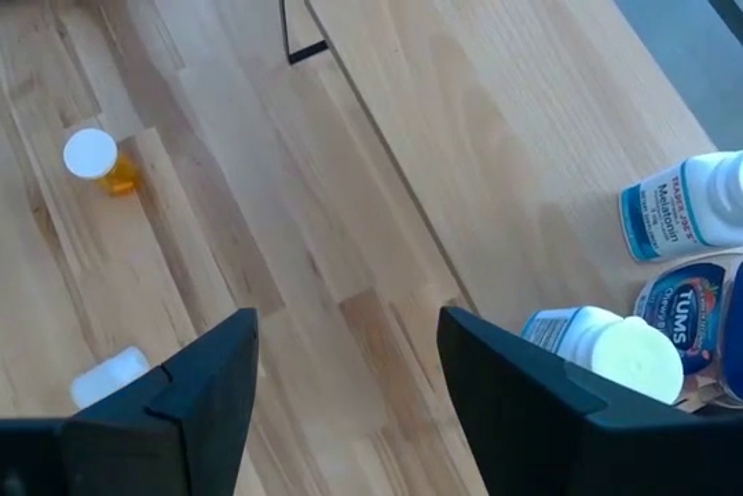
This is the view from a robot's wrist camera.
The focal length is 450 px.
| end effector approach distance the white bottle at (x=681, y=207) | 13.3 centimetres |
